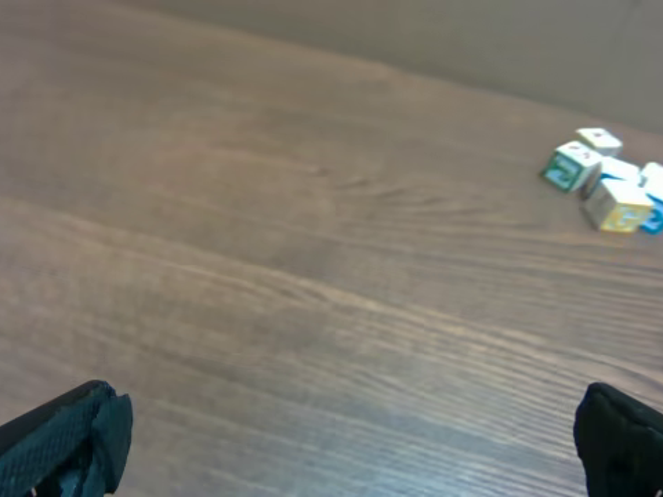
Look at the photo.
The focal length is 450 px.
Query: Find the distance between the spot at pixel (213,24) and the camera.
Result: About 59.1 centimeters.
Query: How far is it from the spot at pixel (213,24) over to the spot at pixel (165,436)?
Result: About 55.3 centimeters.
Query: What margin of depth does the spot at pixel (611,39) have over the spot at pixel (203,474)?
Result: About 29.4 centimeters.
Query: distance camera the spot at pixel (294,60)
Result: About 52.9 centimeters.
